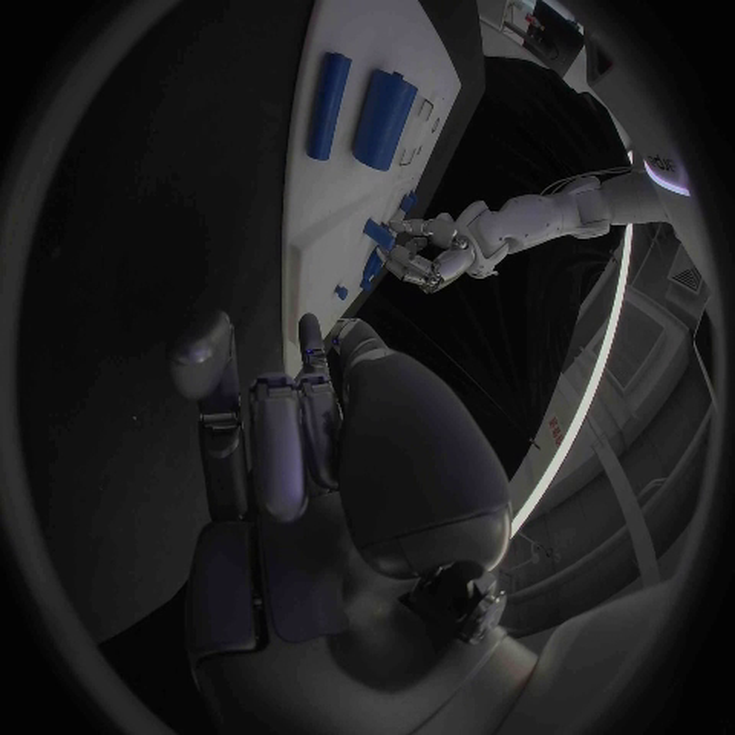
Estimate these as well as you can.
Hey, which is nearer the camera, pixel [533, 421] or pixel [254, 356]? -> Pixel [254, 356]
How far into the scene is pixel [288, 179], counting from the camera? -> 8.5 centimeters
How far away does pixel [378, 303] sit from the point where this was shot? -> 91.4 centimeters
